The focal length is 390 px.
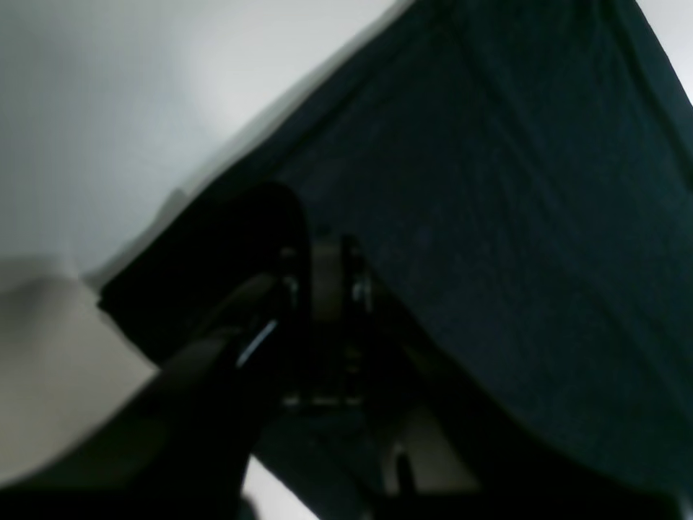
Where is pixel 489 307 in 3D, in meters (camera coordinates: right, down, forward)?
(0.070, 0.023, 0.198)

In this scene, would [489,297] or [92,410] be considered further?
[489,297]

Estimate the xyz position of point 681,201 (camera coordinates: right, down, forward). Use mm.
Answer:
(211, -37, 264)

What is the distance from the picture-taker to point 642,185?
9.92 inches

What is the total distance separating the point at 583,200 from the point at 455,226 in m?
0.091

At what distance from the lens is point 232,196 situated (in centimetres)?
14.6

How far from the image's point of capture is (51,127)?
4.98 inches

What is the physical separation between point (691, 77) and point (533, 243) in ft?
0.619

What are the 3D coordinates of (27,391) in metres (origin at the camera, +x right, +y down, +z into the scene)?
(-0.102, 0.042, 0.117)

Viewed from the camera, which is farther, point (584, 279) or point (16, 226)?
point (584, 279)

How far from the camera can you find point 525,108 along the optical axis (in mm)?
220

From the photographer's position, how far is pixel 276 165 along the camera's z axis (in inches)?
6.25

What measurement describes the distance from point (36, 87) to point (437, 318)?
7.13 inches

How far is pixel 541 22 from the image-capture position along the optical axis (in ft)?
0.760

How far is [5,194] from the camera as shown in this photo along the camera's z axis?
0.119 meters

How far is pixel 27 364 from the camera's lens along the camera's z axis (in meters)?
0.117

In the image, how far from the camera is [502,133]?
0.212 meters

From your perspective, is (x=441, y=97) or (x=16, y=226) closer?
(x=16, y=226)

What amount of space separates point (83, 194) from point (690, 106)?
0.359 metres

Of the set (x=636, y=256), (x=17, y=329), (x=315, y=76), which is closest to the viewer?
(x=17, y=329)

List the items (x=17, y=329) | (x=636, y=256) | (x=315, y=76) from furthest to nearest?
(x=636, y=256) → (x=315, y=76) → (x=17, y=329)

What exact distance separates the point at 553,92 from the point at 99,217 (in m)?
0.240

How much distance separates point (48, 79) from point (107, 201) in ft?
0.151
